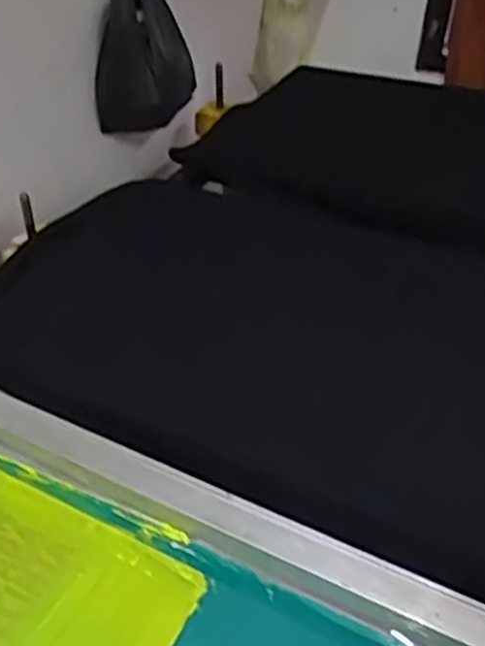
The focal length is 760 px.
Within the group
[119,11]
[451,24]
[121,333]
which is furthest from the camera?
[451,24]

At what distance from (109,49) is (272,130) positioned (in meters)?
0.304

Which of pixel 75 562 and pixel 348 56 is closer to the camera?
pixel 75 562

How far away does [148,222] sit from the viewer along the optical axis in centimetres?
111.1

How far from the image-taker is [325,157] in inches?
51.85

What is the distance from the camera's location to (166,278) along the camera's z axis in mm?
1141

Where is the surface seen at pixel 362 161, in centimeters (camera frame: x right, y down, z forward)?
(19.2, -26.4, 127.9)

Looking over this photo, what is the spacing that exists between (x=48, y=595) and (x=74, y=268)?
2.164 ft

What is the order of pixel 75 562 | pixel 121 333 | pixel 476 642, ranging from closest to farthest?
1. pixel 476 642
2. pixel 75 562
3. pixel 121 333

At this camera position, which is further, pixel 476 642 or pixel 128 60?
pixel 128 60

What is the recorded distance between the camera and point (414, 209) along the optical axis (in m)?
1.324

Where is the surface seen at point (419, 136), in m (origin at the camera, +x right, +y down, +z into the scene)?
(0.269, -0.287, 1.216)

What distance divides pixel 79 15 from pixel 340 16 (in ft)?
2.134

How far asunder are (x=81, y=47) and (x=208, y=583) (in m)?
0.833

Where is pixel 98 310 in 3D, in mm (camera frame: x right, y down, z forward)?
(-225, -19, 1165)

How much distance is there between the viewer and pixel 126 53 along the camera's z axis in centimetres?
107.6

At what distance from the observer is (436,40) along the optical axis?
4.853 feet

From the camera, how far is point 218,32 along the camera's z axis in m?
1.570

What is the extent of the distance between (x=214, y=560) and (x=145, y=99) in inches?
29.82

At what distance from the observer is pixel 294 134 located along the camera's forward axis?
4.162ft

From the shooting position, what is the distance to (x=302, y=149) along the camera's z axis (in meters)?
1.273

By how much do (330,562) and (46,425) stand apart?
26.1 cm

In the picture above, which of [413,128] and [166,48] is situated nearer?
[166,48]
